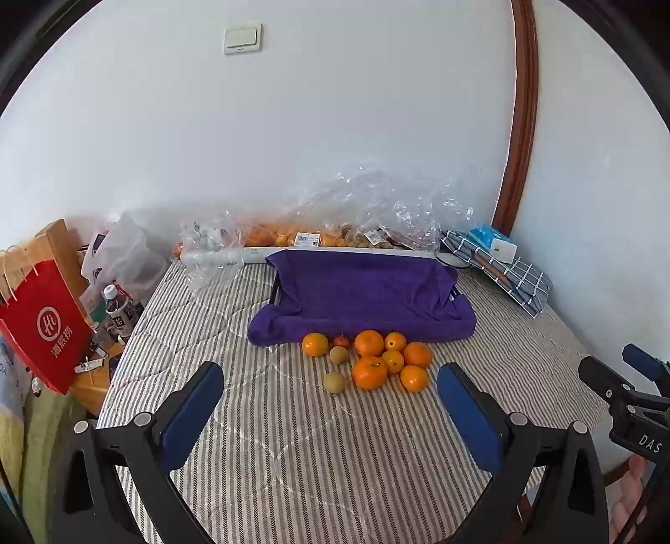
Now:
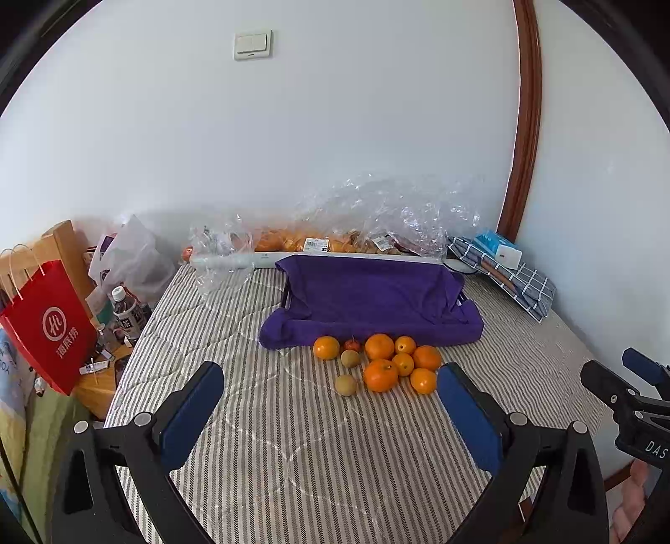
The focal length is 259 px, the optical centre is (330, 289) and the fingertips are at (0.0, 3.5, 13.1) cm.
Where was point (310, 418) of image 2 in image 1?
[297, 416]
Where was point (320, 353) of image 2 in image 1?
[308, 350]
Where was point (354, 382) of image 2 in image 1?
[343, 379]
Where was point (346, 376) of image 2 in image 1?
[334, 373]
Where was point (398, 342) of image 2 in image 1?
[387, 338]
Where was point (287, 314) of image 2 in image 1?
[276, 310]
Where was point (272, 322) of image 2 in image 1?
[261, 318]
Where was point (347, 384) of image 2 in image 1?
[335, 381]
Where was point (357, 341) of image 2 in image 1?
[346, 338]
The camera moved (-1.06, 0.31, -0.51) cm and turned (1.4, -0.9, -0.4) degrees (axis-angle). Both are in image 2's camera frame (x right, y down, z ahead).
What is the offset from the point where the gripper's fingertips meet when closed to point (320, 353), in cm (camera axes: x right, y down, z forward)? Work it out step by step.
Same point in image 1: (308, 350)
Lens distortion: small
With the camera's turn undone = (308, 350) rotated by (-1.4, 0.9, 0.4) degrees = (312, 356)
Shift in x = 312 - 320 = -8 px, too small to triangulate
Depth ~ 33.7 cm
Right of the camera ~ -1.4 cm
Down from the camera ~ 8.5 cm
Offset = (right, down, depth) - fingertips = (-1.4, 8.5, 33.7) - (0.0, 3.5, 13.1) = (-1.4, 5.0, 20.6) cm
Would the fingertips close on that exact spot? no
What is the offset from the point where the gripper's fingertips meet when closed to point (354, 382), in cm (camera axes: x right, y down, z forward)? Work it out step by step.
Same point in image 1: (343, 379)
Lens distortion: small
With the camera's turn undone = (343, 379) rotated by (-1.4, 0.9, 0.4) degrees = (347, 386)
Shift in x = 347 - 354 = -7 px, too small to triangulate
Depth ~ 29.8 cm
Right of the camera ~ 2.9 cm
Down from the camera ~ 11.2 cm
Offset = (right, down, depth) - fingertips = (2.9, 11.2, 29.8) - (0.0, 3.5, 13.1) = (2.9, 7.7, 16.7) cm
Would the fingertips close on that exact spot? no
